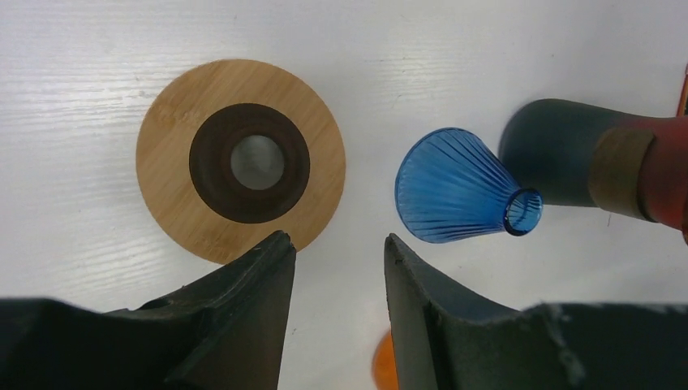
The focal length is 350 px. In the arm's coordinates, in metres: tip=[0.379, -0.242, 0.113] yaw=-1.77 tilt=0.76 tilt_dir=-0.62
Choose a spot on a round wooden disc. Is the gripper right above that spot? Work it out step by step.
Round wooden disc: pixel (240, 158)
Where the gripper would land: (298, 201)
Gap right in the picture ≈ -0.033 m
Gap up in the picture ≈ 0.027 m
Picture right, in the arm's axes = (cos(yaw), sin(yaw)) = (cos(-1.77), sin(-1.77)) = (-0.198, -0.980)
Picture up, in the arm's axes = (-sin(yaw), cos(yaw)) = (0.980, -0.198)
Move = gap right × picture right + gap up × picture up = -0.033 × (-0.198, -0.980) + 0.027 × (0.980, -0.198) = (0.033, 0.027) m
New position = tip + move = (0.379, -0.242) + (0.033, 0.027) = (0.412, -0.215) m
Distance to move = √(0.033² + 0.027²) = 0.043 m
Lined up (within 0.02 m)? 0.043 ≥ 0.02, so no
